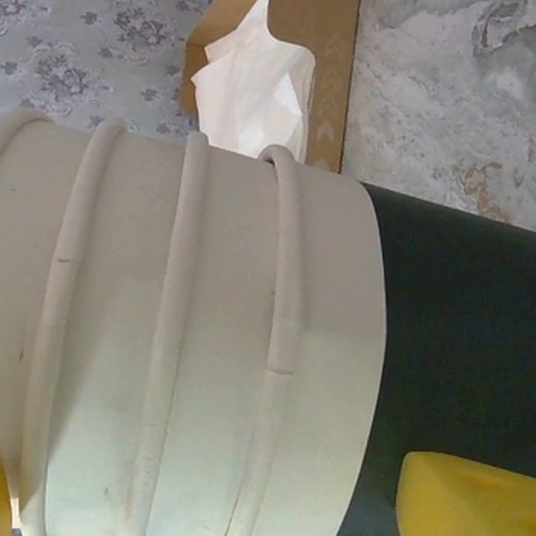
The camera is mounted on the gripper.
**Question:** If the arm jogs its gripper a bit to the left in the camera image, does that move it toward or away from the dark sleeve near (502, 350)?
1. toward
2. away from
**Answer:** 2. away from

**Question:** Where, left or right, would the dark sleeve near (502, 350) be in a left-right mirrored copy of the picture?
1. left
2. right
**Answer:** 1. left

